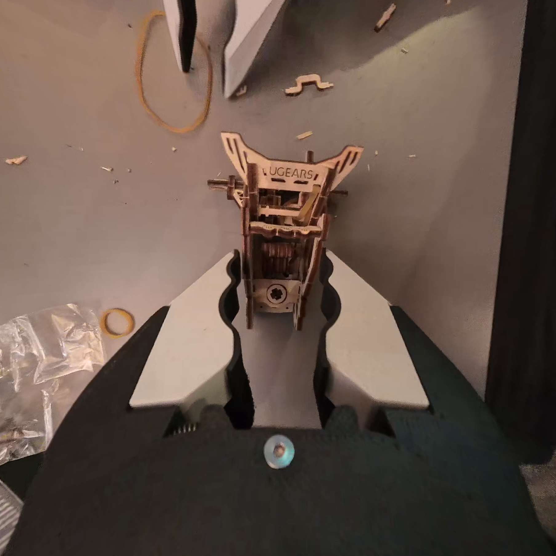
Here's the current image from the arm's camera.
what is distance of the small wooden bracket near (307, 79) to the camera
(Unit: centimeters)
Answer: approximately 16.6 cm
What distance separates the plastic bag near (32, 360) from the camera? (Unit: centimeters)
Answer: approximately 15.8 cm
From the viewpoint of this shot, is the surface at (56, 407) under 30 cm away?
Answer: yes
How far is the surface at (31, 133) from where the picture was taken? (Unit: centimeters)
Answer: approximately 15.9 cm
